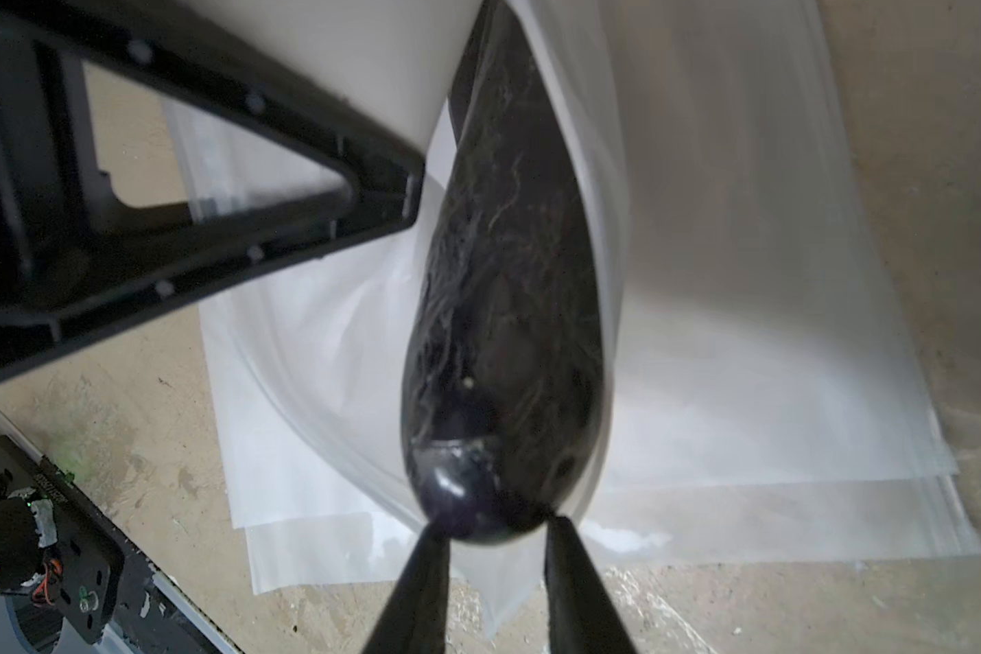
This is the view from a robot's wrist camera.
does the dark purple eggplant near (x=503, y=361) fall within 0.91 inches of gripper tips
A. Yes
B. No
B.
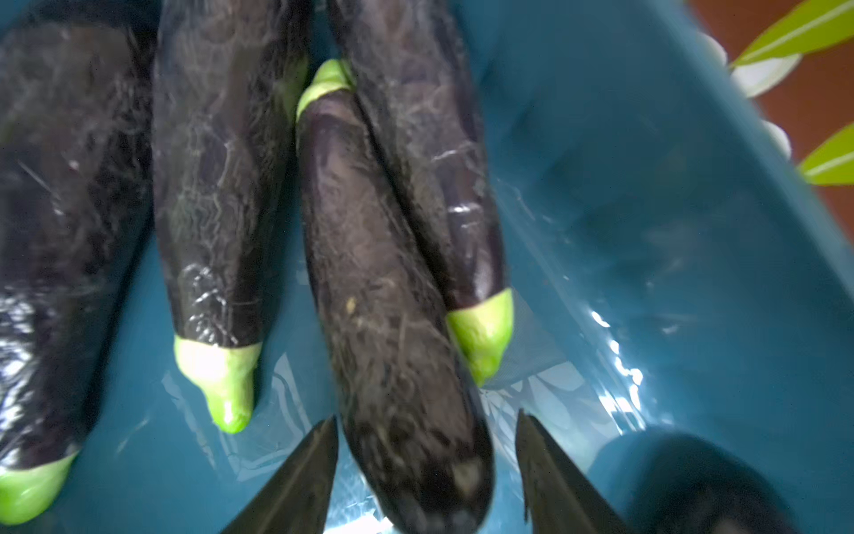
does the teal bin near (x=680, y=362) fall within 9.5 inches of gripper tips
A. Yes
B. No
A.
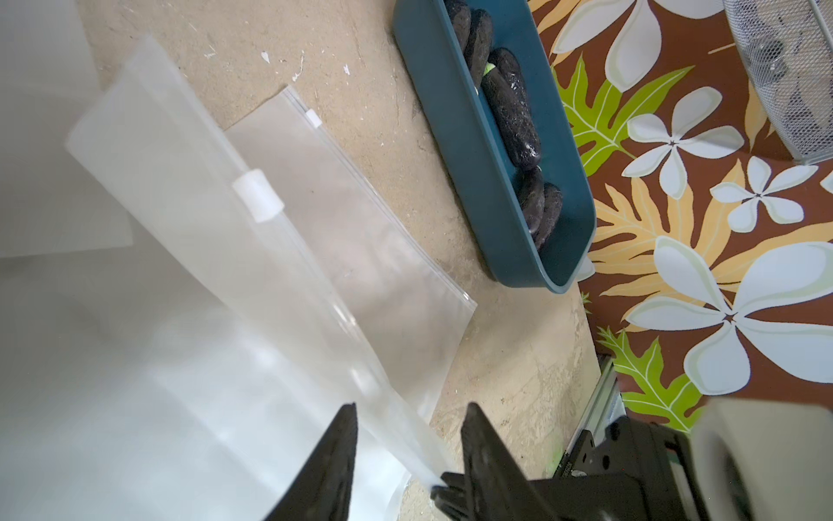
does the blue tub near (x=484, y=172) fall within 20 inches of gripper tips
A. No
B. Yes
B.
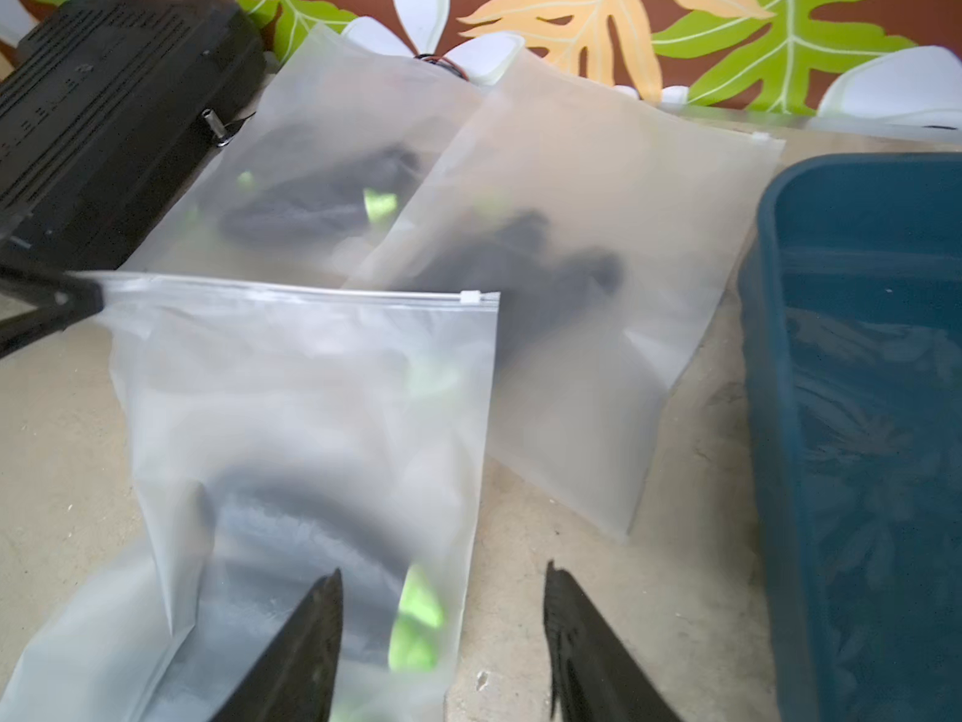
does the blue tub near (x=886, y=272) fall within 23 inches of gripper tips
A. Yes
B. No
A.
